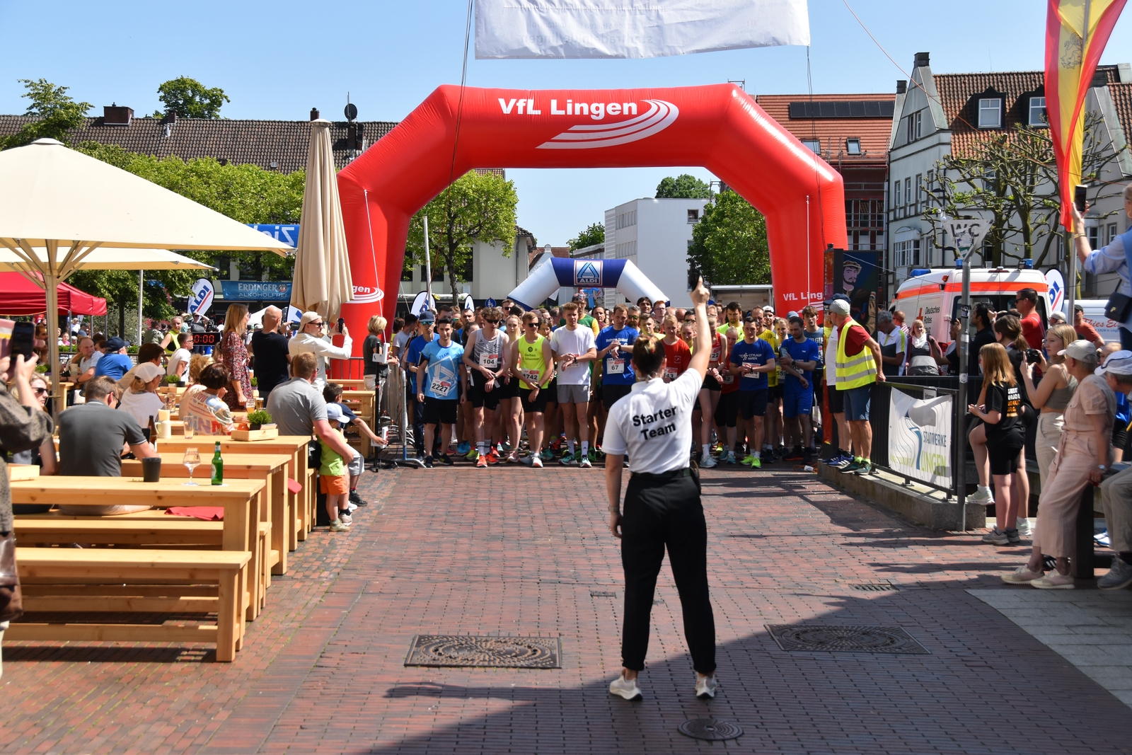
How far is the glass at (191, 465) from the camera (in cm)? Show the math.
Edges: (191, 447), (191, 486)
Physical size across the view ≈ 21.0 cm
Apparent size = 486 − 447 = 39 px
Focal length ≈ 1700 px
Depth = focal length × physical size / apparent size = 1700 × 21.0 / 39 = 915.4 cm
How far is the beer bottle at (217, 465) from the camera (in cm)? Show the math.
Edges: (217, 441), (216, 485)
Physical size across the view ≈ 24.7 cm
Apparent size = √((217 − 216)² + (485 − 441)²) = 44 px
Depth = focal length × physical size / apparent size = 1700 × 24.7 / 44 = 954.3 cm
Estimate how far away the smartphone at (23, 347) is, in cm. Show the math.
Edges: (16, 321), (14, 364)
Physical size across the view ≈ 16.4 cm
Apparent size = √((16 − 14)² + (364 − 321)²) = 43 px
Depth = focal length × physical size / apparent size = 1700 × 16.4 / 43 = 648.4 cm
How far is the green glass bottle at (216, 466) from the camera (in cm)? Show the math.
Edges: (217, 441), (217, 485)
Physical size across the view ≈ 24.6 cm
Apparent size = 485 − 441 = 44 px
Depth = focal length × physical size / apparent size = 1700 × 24.6 / 44 = 950.5 cm
